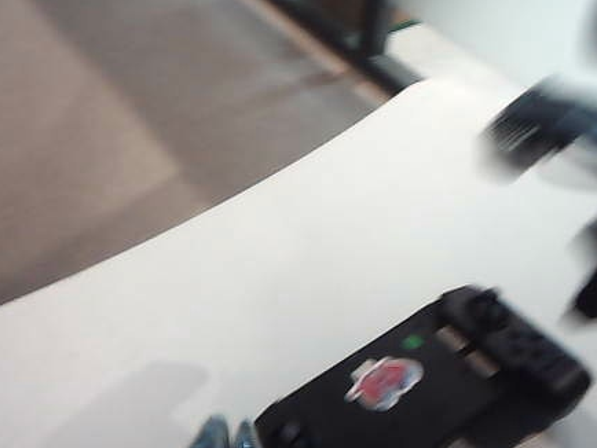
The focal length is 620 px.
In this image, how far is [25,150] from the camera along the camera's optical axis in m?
1.543

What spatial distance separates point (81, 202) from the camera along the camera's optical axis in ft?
4.744

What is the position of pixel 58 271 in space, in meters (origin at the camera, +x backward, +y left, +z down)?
(-1.314, 0.504, 0.099)

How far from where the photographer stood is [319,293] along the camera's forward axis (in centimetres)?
48.2

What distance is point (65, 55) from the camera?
1.814 m

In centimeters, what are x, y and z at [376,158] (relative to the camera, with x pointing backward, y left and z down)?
(-59.2, -7.4, -6.2)

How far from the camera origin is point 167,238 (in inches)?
19.90

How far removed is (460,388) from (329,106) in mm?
1431

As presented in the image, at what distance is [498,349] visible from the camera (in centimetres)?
41.9

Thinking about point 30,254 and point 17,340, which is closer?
point 17,340

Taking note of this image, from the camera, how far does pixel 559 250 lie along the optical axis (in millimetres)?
535

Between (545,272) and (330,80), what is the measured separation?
1.421 metres

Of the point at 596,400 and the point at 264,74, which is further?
the point at 264,74

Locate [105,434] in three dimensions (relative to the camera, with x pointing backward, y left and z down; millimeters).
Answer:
(-396, 121, 132)

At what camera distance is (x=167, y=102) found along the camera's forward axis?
1712mm

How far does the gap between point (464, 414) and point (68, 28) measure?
1865 mm

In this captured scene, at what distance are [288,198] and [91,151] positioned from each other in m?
1.148

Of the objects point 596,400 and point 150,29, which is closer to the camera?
point 596,400

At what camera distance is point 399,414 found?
1.287 feet

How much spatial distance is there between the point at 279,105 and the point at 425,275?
1.315m

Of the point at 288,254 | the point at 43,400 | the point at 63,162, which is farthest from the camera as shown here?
the point at 63,162

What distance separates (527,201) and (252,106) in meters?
1.251

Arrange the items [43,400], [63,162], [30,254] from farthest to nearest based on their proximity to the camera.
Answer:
1. [63,162]
2. [30,254]
3. [43,400]
